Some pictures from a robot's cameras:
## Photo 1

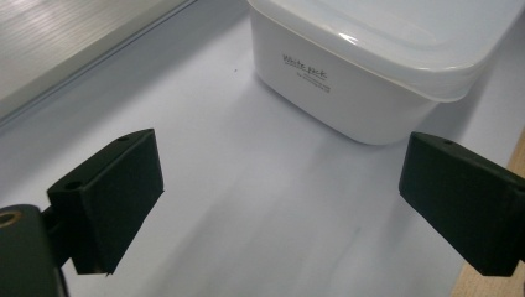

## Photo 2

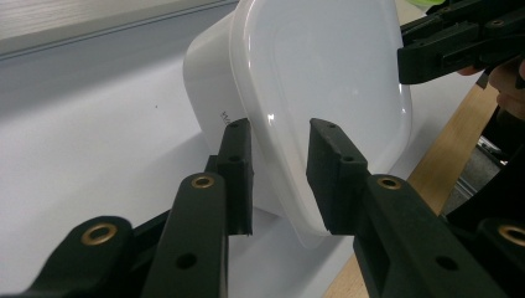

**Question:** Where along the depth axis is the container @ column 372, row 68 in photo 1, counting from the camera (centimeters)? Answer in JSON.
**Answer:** {"estimate_cm": 10.3}

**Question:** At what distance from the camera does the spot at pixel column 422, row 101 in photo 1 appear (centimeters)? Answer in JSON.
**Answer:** {"estimate_cm": 11.0}

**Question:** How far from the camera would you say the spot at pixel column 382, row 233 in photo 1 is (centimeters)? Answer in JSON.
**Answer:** {"estimate_cm": 12.9}

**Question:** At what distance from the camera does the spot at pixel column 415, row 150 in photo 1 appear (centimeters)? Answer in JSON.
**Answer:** {"estimate_cm": 8.8}

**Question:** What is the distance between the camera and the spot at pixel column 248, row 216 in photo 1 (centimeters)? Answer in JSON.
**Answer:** {"estimate_cm": 13.3}

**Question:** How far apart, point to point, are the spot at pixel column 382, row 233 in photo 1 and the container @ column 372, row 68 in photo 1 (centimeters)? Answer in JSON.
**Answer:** {"estimate_cm": 7.7}

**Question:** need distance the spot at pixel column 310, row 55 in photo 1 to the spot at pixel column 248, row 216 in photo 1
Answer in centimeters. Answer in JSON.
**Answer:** {"estimate_cm": 8.3}

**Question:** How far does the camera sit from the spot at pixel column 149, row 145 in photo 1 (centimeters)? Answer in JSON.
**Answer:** {"estimate_cm": 8.9}

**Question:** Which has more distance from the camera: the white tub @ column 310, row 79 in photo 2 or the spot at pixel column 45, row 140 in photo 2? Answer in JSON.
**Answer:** {"estimate": "spot at pixel column 45, row 140 in photo 2"}

